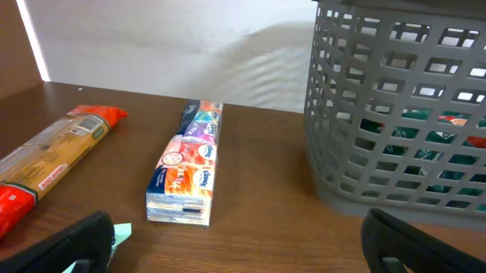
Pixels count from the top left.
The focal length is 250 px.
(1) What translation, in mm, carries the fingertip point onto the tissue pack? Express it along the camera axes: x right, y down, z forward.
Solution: -63, 8, 205
